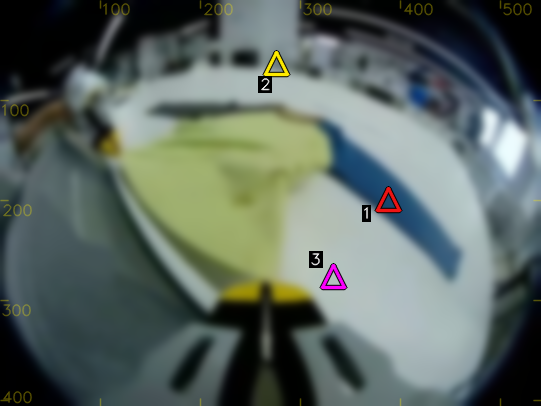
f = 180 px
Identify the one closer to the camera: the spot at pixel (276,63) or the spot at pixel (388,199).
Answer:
spot at pixel (388,199)
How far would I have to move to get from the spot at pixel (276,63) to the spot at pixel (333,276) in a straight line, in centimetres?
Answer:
327.3
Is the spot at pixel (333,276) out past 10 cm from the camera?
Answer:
yes
